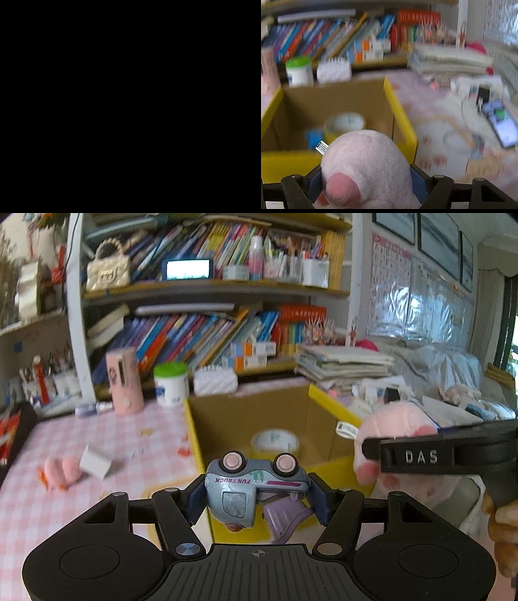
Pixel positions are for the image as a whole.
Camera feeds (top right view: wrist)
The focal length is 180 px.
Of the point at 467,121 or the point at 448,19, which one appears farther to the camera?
the point at 448,19

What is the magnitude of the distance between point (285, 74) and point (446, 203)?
734mm

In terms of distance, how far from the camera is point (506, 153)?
1.208ft

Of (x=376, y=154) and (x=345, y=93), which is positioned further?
(x=345, y=93)

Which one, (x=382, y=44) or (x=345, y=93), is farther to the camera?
(x=382, y=44)

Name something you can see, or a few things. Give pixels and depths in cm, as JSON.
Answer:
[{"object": "round white-lidded container", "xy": [346, 120], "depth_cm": 40.8}, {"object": "yellow box", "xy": [285, 165], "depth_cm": 20.1}]

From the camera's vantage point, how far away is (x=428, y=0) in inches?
27.75

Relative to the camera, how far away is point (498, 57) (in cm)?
99.8

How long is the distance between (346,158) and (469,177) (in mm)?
301

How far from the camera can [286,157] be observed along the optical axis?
19.4cm

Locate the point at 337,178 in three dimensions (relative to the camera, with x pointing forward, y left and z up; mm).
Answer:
(92, 28, -39)

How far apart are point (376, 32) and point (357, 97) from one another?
0.451m

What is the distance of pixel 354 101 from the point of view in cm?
41.0

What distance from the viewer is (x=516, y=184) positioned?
31.7 cm

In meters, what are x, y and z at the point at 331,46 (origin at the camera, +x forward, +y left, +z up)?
(0.721, 0.231, 0.245)

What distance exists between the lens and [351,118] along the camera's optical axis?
40.7cm

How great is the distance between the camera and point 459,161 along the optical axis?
13.93 inches

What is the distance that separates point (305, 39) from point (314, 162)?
0.621m
